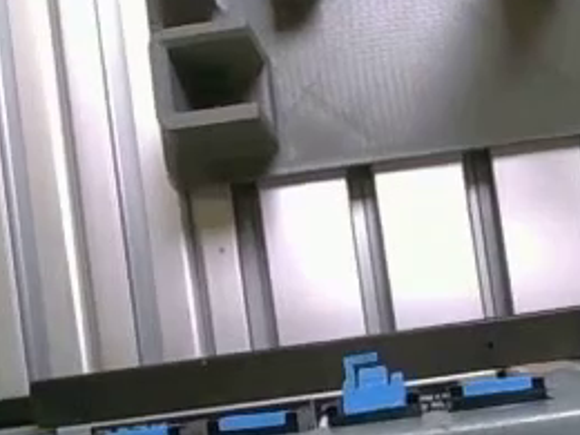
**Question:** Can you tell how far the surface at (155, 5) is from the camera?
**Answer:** 12 in

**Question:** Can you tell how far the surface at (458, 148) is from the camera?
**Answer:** 12 in

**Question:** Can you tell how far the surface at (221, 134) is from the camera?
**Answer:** 11 in

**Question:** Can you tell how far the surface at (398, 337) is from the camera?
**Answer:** 11 in

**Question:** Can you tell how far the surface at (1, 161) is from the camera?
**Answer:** 13 in

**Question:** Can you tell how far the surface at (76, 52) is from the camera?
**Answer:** 13 in

